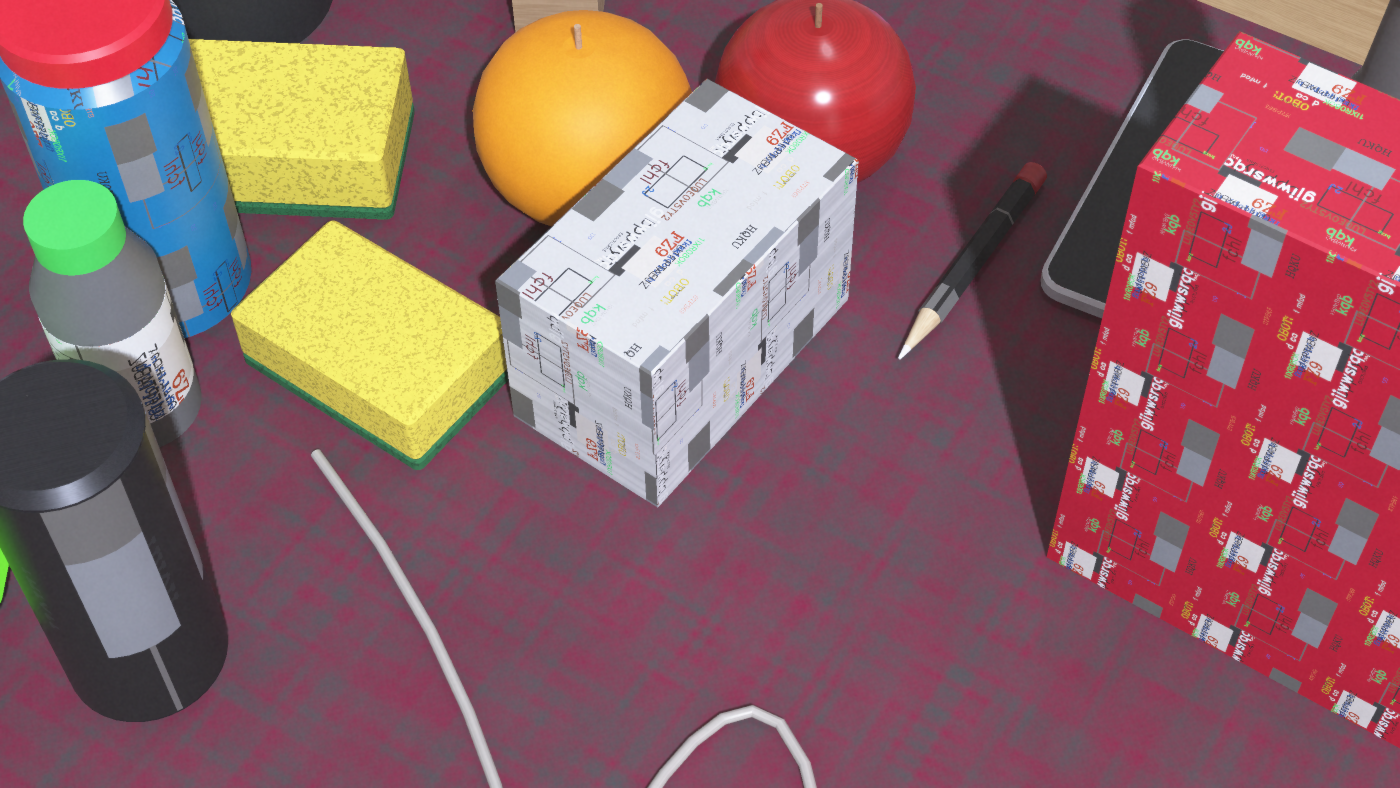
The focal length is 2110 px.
| the sponge near [309, 125] to the pencil near [976, 253] straight line (mm) | 257 |
| point [222, 661] to the bottle near [109, 300] straight line (mm) | 125 |
| sensor-to-sponge near [309, 125] distance (mm) | 800 |
| point [893, 247] to point [350, 152] dist (mm) | 209 |
| range to the pencil near [976, 253] (mm) | 794 |
| viewer distance to point [1315, 22] (mm) | 2174 |
